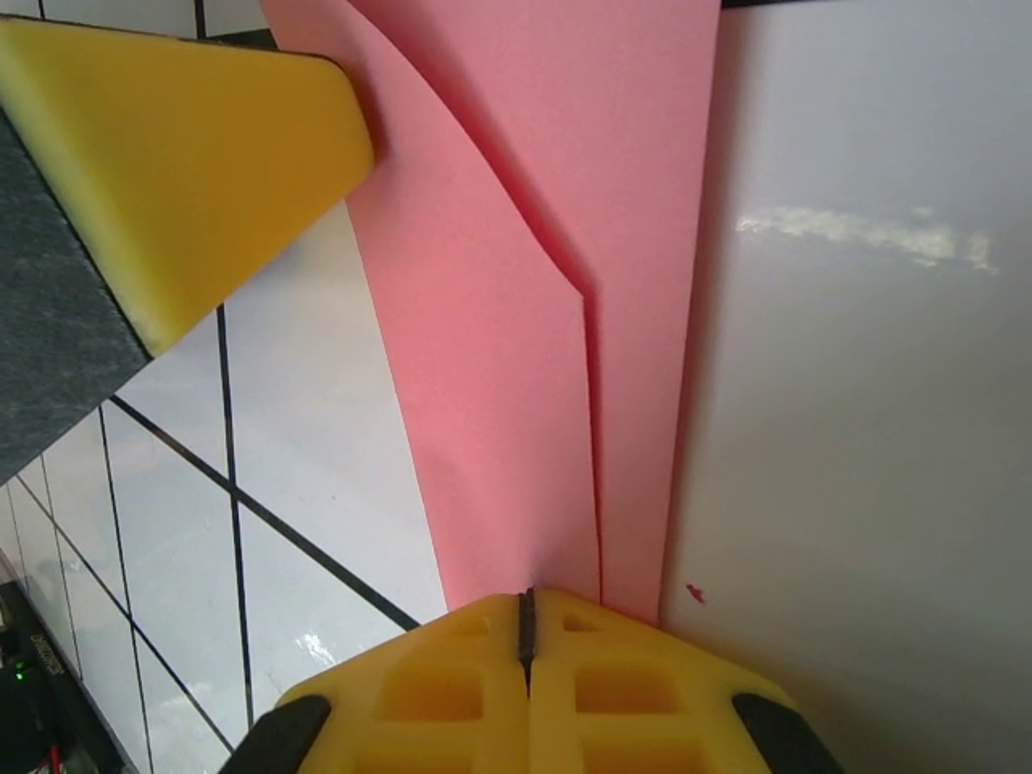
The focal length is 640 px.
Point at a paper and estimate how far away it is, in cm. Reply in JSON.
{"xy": [481, 321], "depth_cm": 8.7}
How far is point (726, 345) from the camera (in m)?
0.068
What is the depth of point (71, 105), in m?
0.062
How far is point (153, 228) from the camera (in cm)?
6.8
